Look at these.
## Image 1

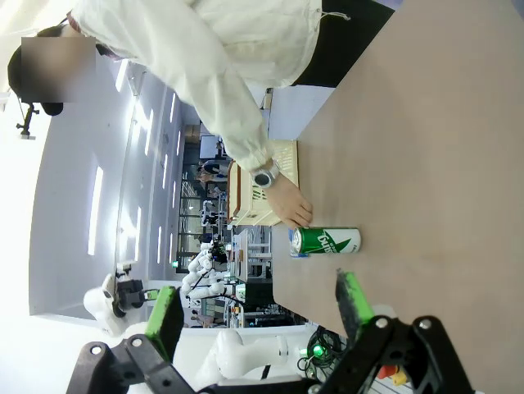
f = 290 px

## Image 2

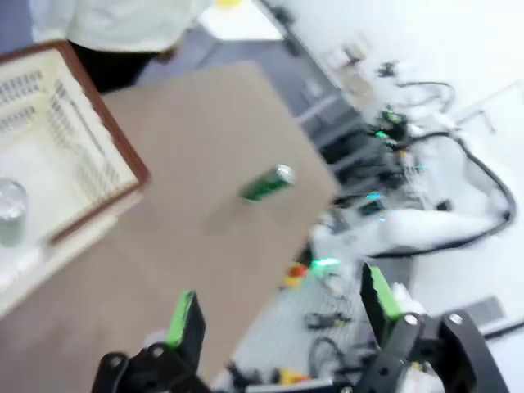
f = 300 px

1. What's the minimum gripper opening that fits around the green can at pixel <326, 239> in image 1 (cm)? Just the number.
5.0
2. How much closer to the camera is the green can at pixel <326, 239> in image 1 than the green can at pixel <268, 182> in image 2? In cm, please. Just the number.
11.6
